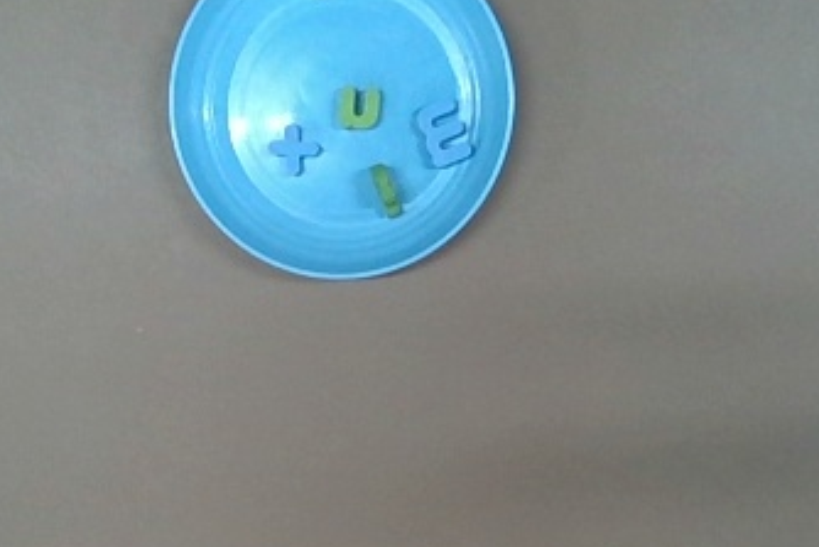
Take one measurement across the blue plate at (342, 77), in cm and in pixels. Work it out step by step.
Physical size ~ 19.9 cm
Opposite edges: (170, 100), (513, 100)
Apparent size = 513 - 170 = 343 px
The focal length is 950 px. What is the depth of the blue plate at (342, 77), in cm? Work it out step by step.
Depth = focal length * physical size / apparent size = 950 * 19.9 / 343 = 55.1 cm
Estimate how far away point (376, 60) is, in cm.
55.9
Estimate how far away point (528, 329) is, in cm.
59.2
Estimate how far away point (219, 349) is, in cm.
60.3
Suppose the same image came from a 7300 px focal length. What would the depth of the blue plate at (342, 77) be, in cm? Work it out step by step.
Depth = focal length * physical size / apparent size = 7300 * 19.9 / 343 = 423.5 cm
